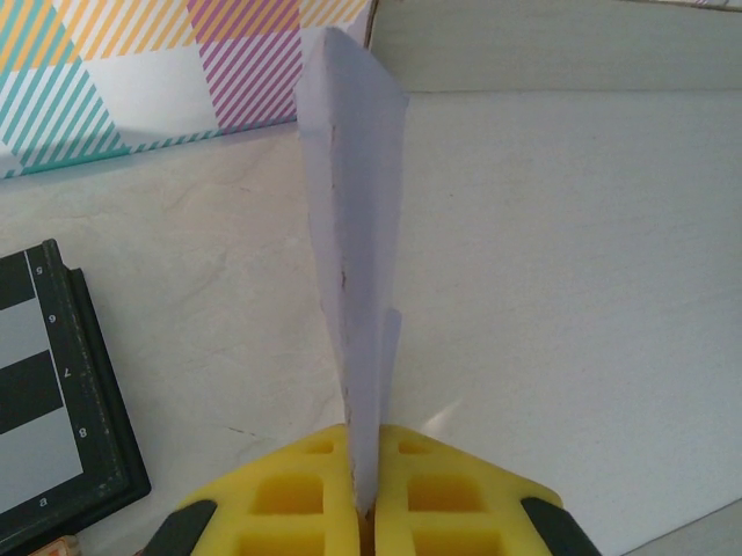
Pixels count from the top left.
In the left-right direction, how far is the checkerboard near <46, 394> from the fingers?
18 centimeters left
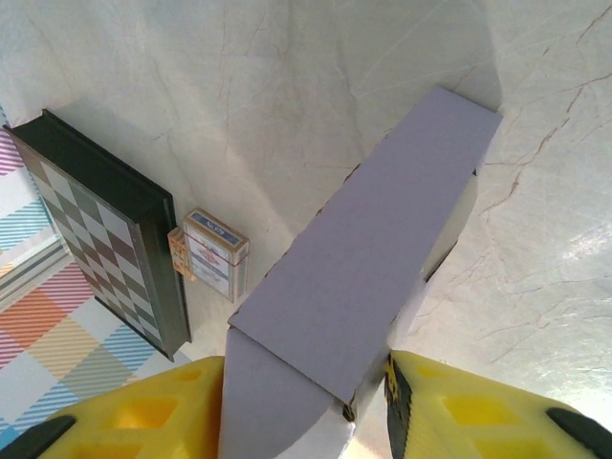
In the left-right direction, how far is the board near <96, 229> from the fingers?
22 centimeters left
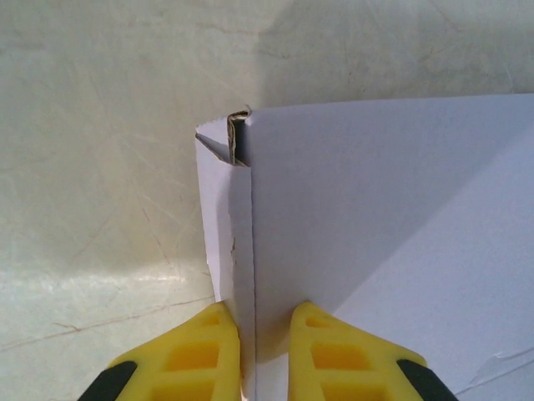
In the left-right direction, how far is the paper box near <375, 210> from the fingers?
3 centimeters right
